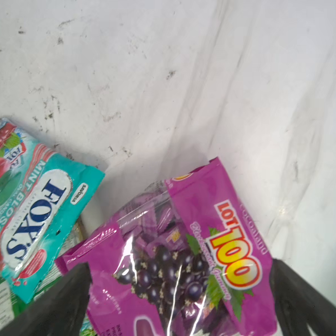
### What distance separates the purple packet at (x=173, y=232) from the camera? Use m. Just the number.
0.155

